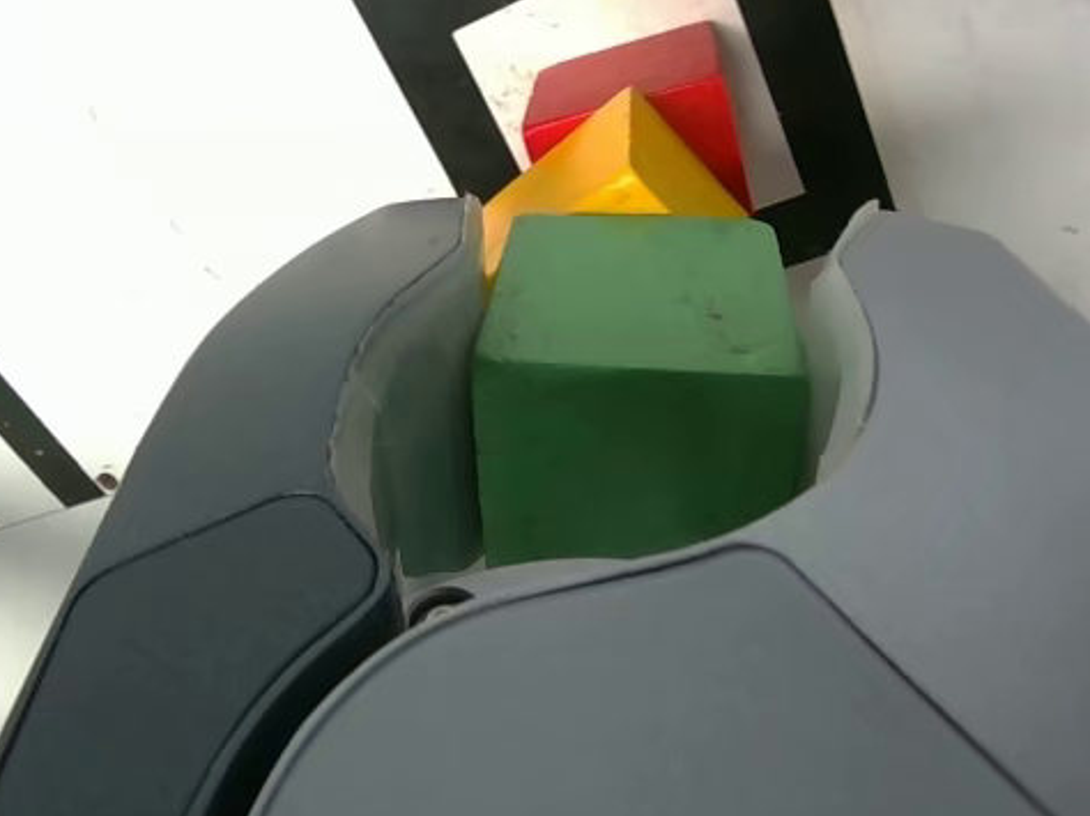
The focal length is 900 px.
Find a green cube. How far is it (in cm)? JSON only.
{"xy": [638, 364], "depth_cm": 10.4}
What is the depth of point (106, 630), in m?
0.066
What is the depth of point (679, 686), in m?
0.054
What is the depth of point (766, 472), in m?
0.106
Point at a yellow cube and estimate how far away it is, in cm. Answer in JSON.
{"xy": [624, 164], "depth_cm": 13.8}
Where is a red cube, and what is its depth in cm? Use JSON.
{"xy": [674, 65], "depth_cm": 18.0}
